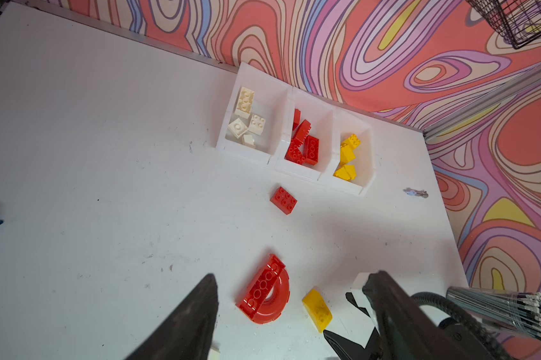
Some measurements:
from the fingertips, is the small white brick @ (258, 121) under 59 centimetres away
[A] No [B] Yes
Answer: B
